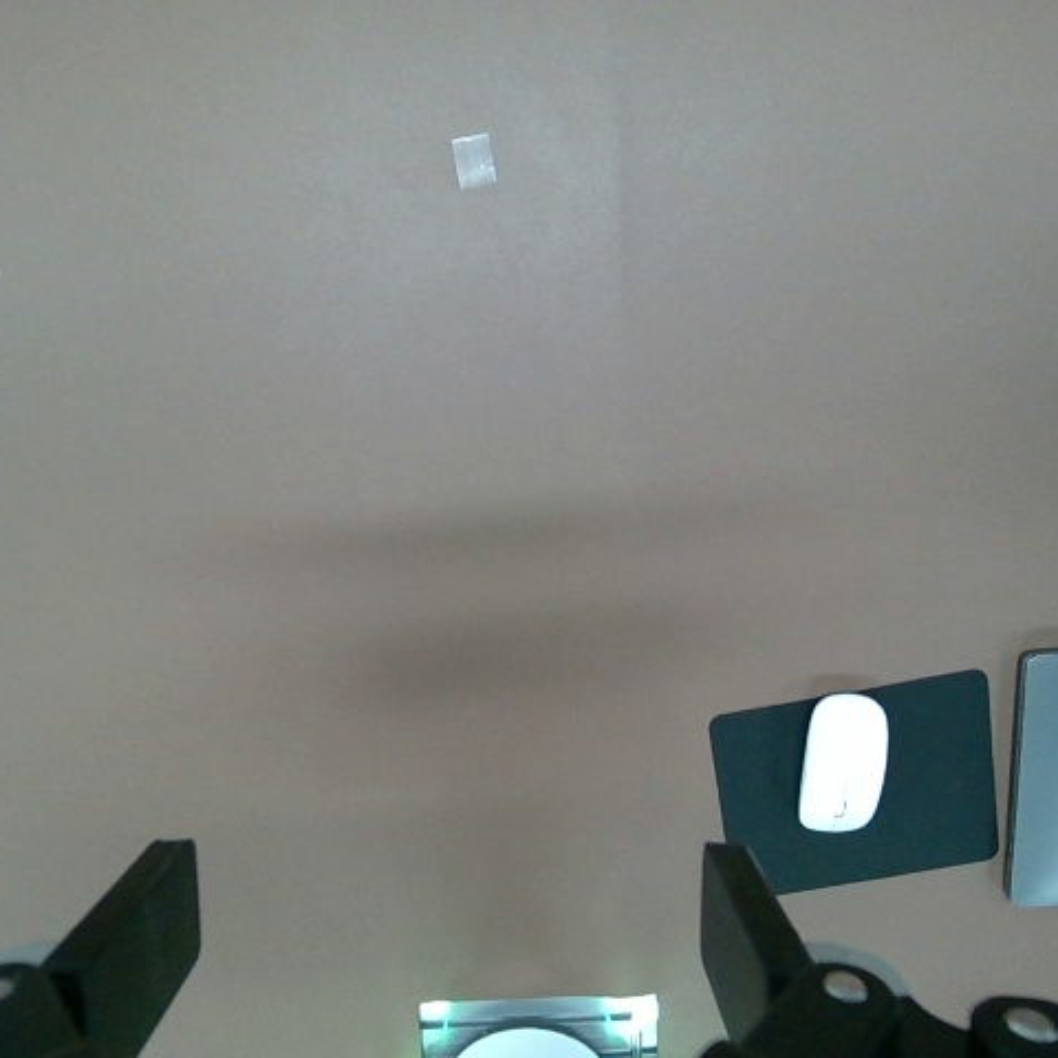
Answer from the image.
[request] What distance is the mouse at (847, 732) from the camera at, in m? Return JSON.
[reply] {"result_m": 0.616}
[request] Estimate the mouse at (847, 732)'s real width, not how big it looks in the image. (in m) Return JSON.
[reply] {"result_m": 0.058}
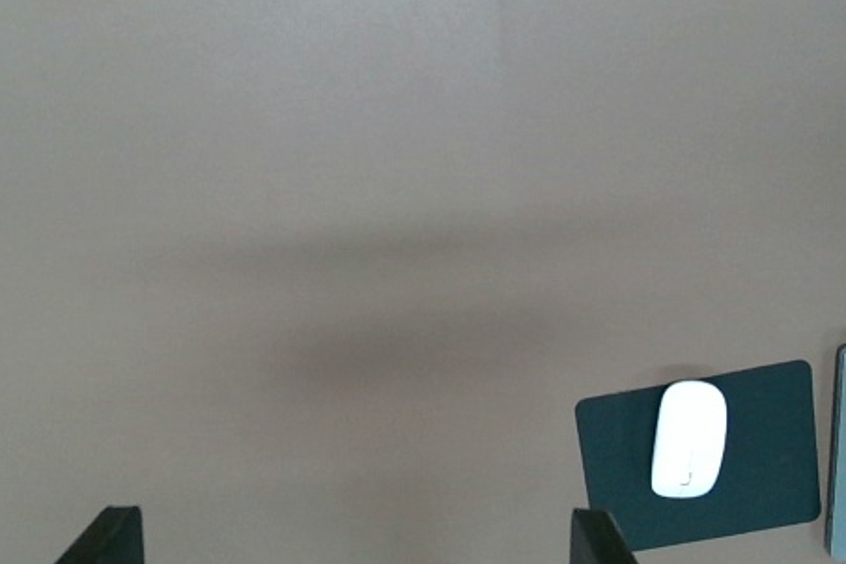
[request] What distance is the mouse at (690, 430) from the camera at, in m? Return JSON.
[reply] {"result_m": 0.618}
